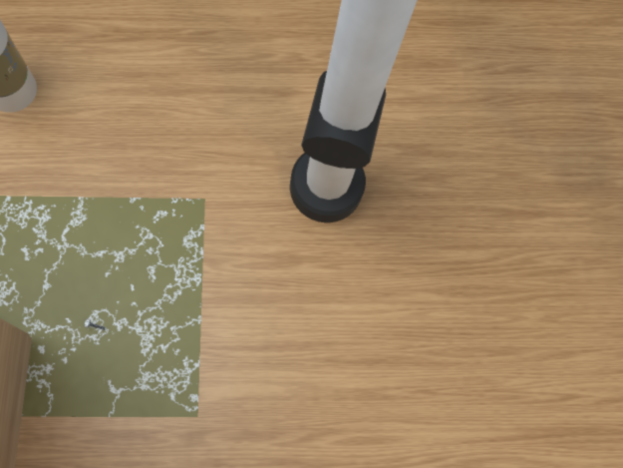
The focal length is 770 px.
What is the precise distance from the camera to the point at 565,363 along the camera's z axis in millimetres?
869

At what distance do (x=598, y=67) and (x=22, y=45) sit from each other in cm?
72.1

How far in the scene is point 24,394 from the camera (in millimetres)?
816

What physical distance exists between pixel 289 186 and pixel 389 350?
0.732 ft

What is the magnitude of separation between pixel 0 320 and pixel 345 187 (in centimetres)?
38.2

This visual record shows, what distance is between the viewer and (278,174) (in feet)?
2.981

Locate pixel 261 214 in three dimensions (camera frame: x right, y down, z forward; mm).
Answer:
(-58, -23, 893)

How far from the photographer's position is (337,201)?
0.867 m

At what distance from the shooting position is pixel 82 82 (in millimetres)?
924

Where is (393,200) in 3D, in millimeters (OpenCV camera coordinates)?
(97, -40, 909)

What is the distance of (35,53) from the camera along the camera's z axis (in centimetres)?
93.1

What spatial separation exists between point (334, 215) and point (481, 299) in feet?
0.641

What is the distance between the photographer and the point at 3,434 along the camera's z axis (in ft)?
2.473

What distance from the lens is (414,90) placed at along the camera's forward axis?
37.49 inches

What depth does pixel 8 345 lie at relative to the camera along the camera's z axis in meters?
0.756

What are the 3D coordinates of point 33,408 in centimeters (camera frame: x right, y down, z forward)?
(-29.8, 18.7, 81.3)

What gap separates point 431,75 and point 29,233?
52.0 cm
